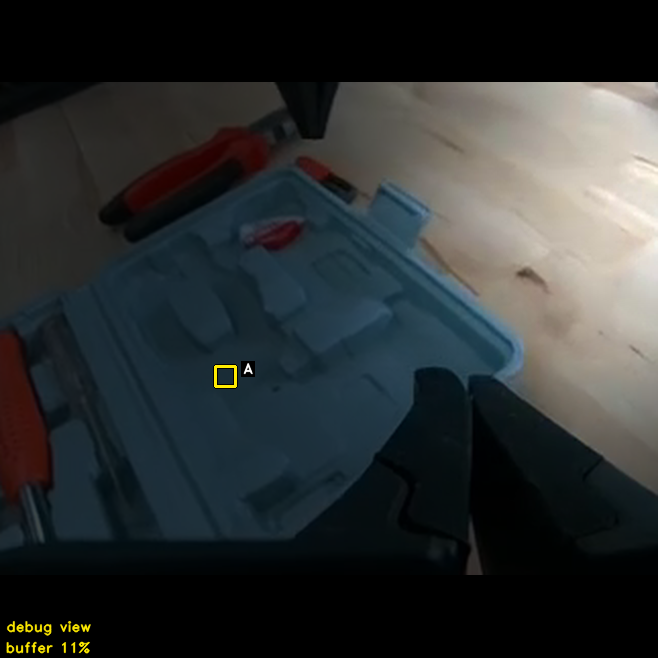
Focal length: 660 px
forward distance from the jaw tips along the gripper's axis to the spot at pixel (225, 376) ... 15.9 cm
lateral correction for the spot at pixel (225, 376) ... left
